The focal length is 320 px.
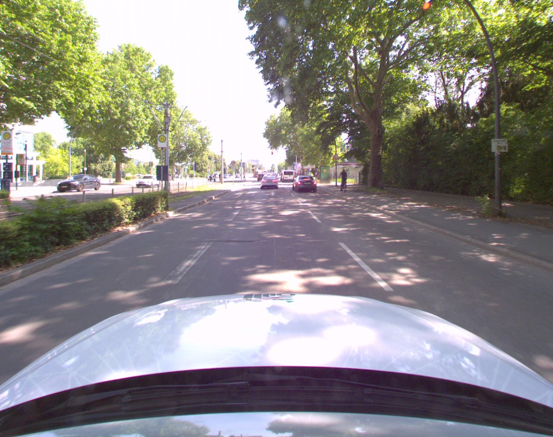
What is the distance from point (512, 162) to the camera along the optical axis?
14.5 m

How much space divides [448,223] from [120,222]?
9764 millimetres

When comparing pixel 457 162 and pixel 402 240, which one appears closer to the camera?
pixel 402 240

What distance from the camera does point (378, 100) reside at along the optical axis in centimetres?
2157

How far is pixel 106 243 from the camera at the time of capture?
25.3 ft

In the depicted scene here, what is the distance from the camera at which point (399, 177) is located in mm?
26615

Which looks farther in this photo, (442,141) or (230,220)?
(442,141)

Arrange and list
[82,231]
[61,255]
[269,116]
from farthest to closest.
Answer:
[269,116] → [82,231] → [61,255]

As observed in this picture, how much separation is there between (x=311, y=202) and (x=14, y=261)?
14259mm

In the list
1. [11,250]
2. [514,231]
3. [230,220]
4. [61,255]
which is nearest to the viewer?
[11,250]

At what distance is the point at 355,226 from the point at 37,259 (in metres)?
7.79

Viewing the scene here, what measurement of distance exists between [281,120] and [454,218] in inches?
2297

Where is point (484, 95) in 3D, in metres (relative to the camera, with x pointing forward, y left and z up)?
(19.56, -12.99, 7.64)

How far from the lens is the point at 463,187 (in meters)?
18.1

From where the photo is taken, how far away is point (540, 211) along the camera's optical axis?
1171cm

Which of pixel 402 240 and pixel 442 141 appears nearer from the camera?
pixel 402 240

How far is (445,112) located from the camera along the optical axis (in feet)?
66.2

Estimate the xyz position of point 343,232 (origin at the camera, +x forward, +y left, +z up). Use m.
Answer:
(8.82, -1.79, -0.32)

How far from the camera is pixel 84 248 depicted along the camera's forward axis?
6836mm

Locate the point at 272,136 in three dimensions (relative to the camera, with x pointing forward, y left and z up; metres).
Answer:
(64.68, 0.85, 16.81)

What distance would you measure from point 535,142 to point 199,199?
16749mm

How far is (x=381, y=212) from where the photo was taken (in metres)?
13.5

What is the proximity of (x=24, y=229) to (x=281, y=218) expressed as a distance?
729 centimetres
